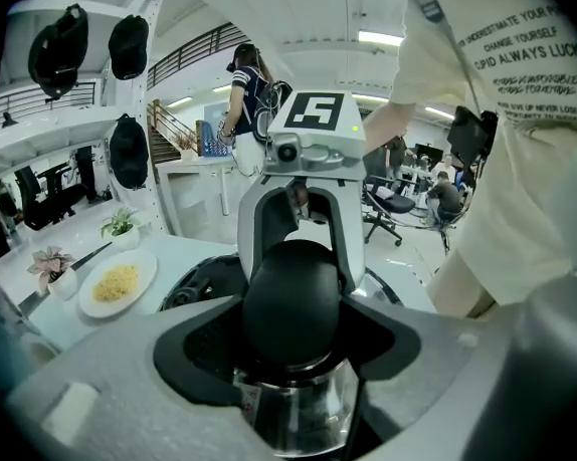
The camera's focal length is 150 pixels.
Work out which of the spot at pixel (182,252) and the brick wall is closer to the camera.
This image doesn't seem to have a brick wall in it.
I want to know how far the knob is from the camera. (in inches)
approximately 3.6 in
